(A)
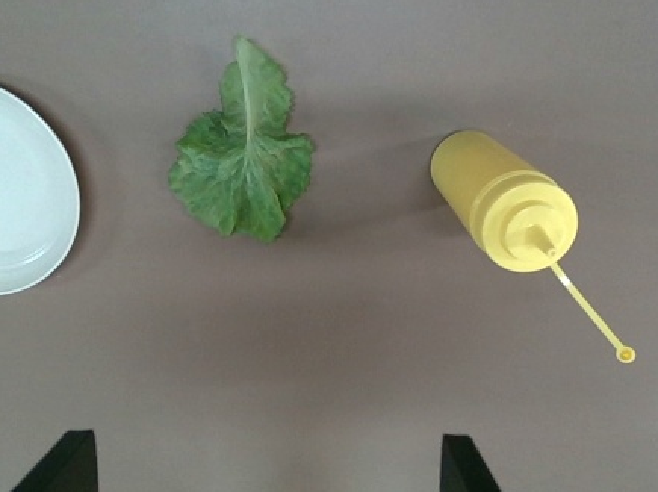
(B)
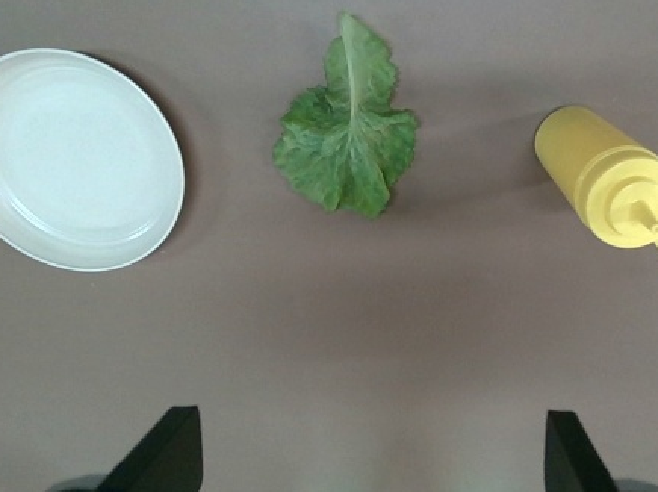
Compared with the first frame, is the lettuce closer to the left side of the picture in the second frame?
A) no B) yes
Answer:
A
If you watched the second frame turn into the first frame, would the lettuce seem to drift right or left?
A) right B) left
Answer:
B
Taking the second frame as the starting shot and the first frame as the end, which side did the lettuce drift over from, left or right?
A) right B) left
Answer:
A
